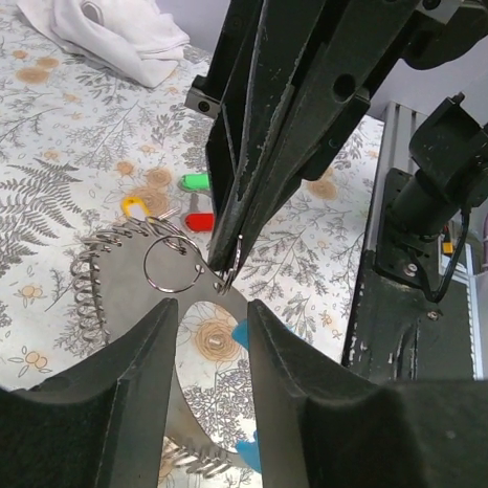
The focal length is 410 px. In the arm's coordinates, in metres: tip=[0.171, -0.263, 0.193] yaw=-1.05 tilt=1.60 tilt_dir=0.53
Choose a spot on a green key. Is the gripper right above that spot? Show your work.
Green key: pixel (191, 182)
Where the gripper would land: (160, 450)
Offset right in the picture ≈ 0.007 m
Offset up in the picture ≈ 0.279 m
Picture right, in the arm's axes = (cos(yaw), sin(yaw)) = (cos(-1.05), sin(-1.05)) = (0.498, -0.867)
Picture up, in the arm's axes = (-sin(yaw), cos(yaw)) = (0.867, 0.498)
Move = offset right × picture right + offset up × picture up = 0.007 × (0.498, -0.867) + 0.279 × (0.867, 0.498) = (0.245, 0.133) m
Target = tip + move = (0.171, -0.263) + (0.245, 0.133) = (0.416, -0.130) m
Distance to move = √(0.245² + 0.133²) = 0.279 m
Lined up (within 0.02 m)? 0.279 ≥ 0.02, so no
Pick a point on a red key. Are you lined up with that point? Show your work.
Red key: pixel (200, 222)
Where the gripper would land: (160, 450)
Offset right in the picture ≈ 0.020 m
Offset up in the picture ≈ 0.217 m
Picture right, in the arm's axes = (cos(yaw), sin(yaw)) = (cos(-1.05), sin(-1.05)) = (0.498, -0.867)
Picture up, in the arm's axes = (-sin(yaw), cos(yaw)) = (0.867, 0.498)
Move = offset right × picture right + offset up × picture up = 0.020 × (0.498, -0.867) + 0.217 × (0.867, 0.498) = (0.198, 0.091) m
Target = tip + move = (0.171, -0.263) + (0.198, 0.091) = (0.369, -0.172) m
Distance to move = √(0.198² + 0.091²) = 0.218 m
Lined up (within 0.02 m)? 0.218 ≥ 0.02, so no
